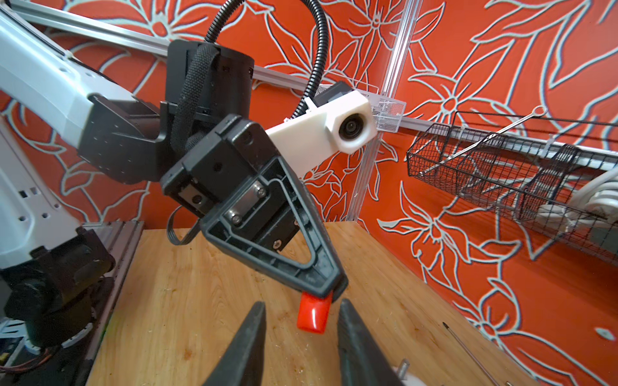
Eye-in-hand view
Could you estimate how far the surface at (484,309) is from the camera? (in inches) 20in
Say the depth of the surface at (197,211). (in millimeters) 153mm
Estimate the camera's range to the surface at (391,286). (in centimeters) 58cm
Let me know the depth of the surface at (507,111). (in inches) 19in
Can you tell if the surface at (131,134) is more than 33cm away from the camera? No
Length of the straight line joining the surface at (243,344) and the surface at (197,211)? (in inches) 4in
